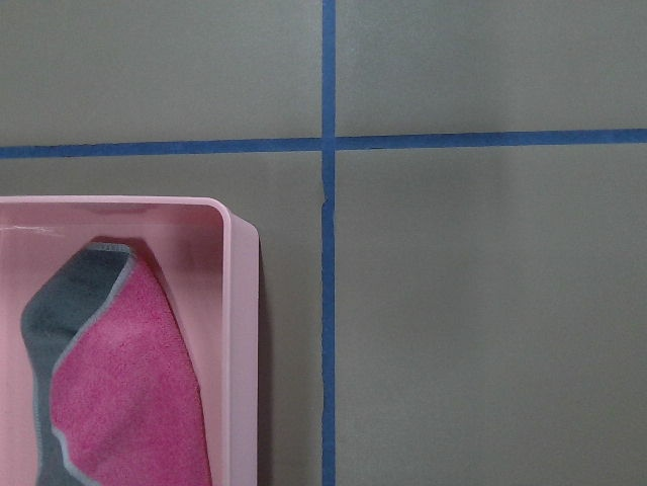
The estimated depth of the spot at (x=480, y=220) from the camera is 35.0cm.
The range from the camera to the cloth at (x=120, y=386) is 34.3cm.
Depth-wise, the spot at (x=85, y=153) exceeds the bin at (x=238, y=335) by 8.9cm.
